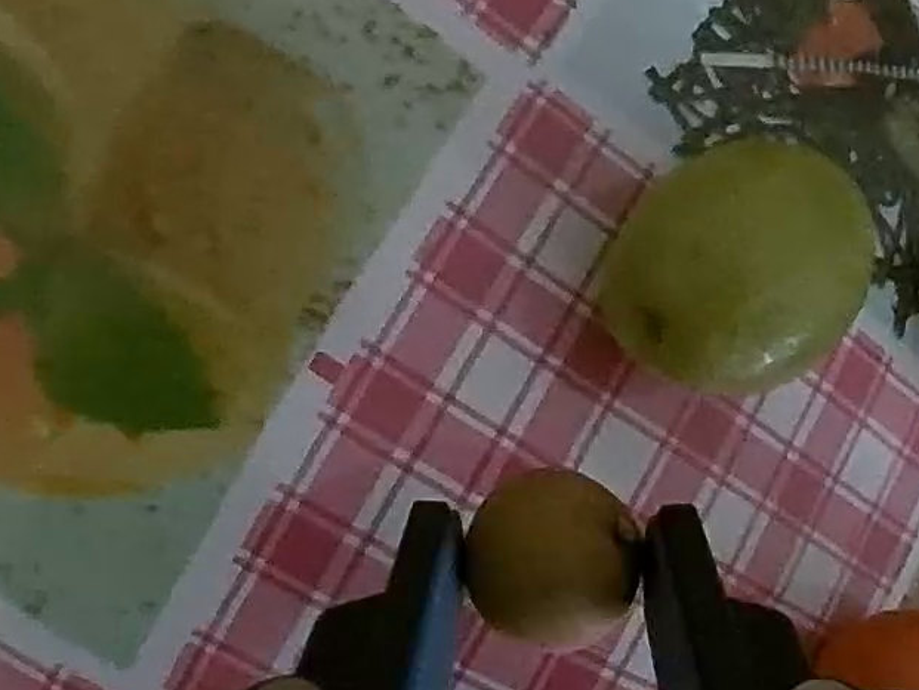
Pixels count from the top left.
Q1. Tell me which way the green fruit seen at x=736, y=271 should move sideways to be centred in the frame.
A1. left

Q2. Moving the green fruit seen at x=736, y=271 toward the small brownish-yellow fruit seen at x=555, y=545: is that a move to the left or to the right in this view?
A2. left

Q3. The gripper's maximum opening is 5 cm. Is the green fruit seen at x=736, y=271 narrow enough to go between the fingers?
A3. yep

Q4. From what you can see on screen, is the small brownish-yellow fruit seen at x=555, y=545 up or down from the green fruit seen at x=736, y=271?
A4. down

